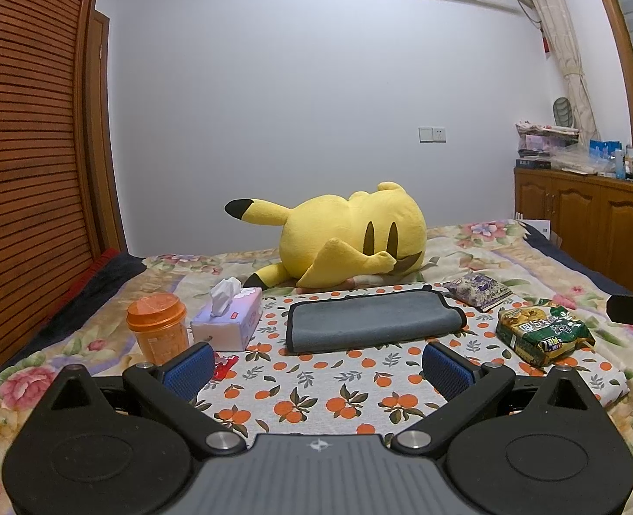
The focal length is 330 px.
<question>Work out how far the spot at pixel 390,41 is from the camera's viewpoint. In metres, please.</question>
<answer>About 1.576 metres from the camera.</answer>
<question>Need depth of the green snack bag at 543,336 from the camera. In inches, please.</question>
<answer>14.6 inches or so.</answer>
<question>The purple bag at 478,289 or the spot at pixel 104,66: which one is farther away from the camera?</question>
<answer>The spot at pixel 104,66 is the farther one.</answer>
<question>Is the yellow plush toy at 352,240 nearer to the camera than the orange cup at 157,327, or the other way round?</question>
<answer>Going with the orange cup.</answer>
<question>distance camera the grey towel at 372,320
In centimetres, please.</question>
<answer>About 53.9 centimetres.</answer>
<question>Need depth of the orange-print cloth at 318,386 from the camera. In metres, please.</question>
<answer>About 0.404 metres from the camera.</answer>
